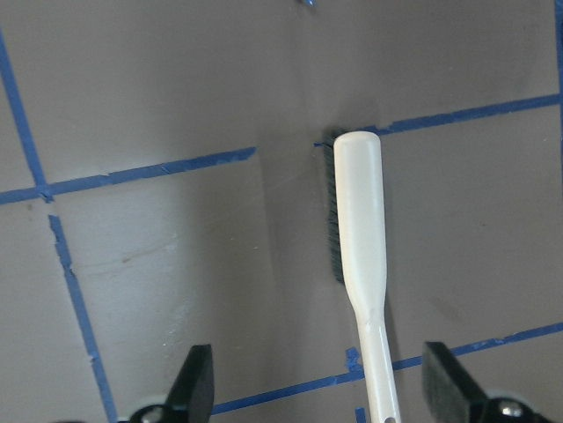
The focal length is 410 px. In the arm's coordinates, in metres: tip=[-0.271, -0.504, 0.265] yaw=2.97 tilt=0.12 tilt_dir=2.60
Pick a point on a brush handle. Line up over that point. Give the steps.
Brush handle: at (358, 175)
Where the gripper would land: (265, 229)
Offset right in the picture ≈ 0.076 m
Offset up in the picture ≈ 0.059 m
Picture right, in the arm's axes = (cos(yaw), sin(yaw)) = (cos(2.97), sin(2.97)) = (-0.985, 0.171)
Picture up, in the arm's axes = (-sin(yaw), cos(yaw)) = (-0.171, -0.985)
Move = offset right × picture right + offset up × picture up = 0.076 × (-0.985, 0.171) + 0.059 × (-0.171, -0.985) = (-0.085, -0.045) m
Goal = tip + move = (-0.271, -0.504) + (-0.085, -0.045) = (-0.356, -0.549) m
Length of the move = √((-0.085)² + (-0.045)²) = 0.096 m
Lined up already (within 0.02 m)? 0.096 ≥ 0.02, so no
